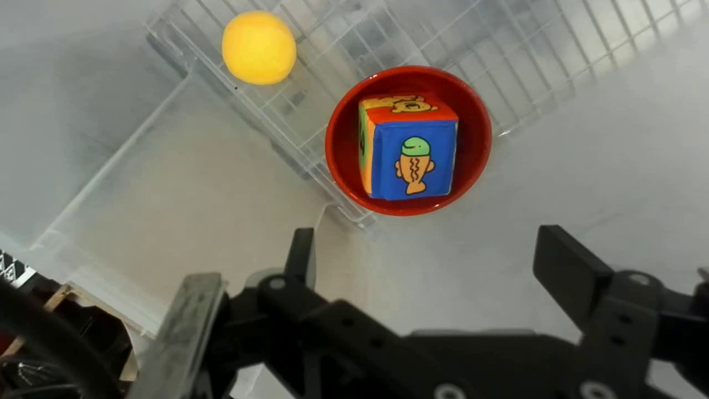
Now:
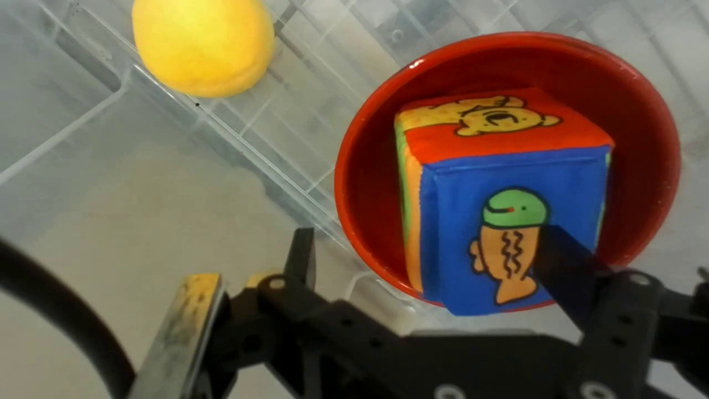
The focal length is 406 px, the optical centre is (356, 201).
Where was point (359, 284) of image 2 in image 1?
[327, 209]
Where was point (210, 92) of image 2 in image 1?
[261, 82]
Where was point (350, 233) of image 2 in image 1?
[331, 167]
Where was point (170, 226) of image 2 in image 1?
[228, 158]
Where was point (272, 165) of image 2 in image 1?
[278, 129]
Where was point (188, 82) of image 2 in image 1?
[251, 75]
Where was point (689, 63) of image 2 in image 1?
[505, 86]
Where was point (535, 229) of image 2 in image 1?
[425, 157]
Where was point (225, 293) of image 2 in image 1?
on the gripper
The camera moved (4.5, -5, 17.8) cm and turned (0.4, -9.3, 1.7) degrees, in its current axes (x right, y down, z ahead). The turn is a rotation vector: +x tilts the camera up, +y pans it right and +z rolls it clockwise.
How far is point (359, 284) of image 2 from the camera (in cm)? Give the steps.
In image 1: (327, 209)
Lens distortion: small
Without the rotation = (327, 209) rotated by (-0.4, 9.3, -1.7) degrees = (393, 212)
Shift in y = 212 − 284 = -72 px
Pixels from centre = 212 − 201 = 11 px
Depth = (focal length × move down − pixels from centre × move ahead) ÷ shift = (406 × (-5) − 11 × 17.8) ÷ (-72) = (-2030 − 195.8) ÷ (-72) = -2225.8 ÷ (-72) = 30.9 cm
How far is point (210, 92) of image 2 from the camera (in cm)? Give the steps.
In image 1: (261, 82)
Lens distortion: small
Without the rotation = (261, 82) rotated by (-0.4, 9.3, -1.7) degrees = (325, 90)
Shift in x = 325 − 210 = 115 px
Pixels from centre = 325 − 356 = -31 px
Depth = (focal length × move right − pixels from centre × move ahead) ÷ shift = (406 × 4.5 − (-31) × 17.8) ÷ 115 = (1827 − (-551.8)) ÷ 115 = 2378.8 ÷ 115 = 20.7 cm
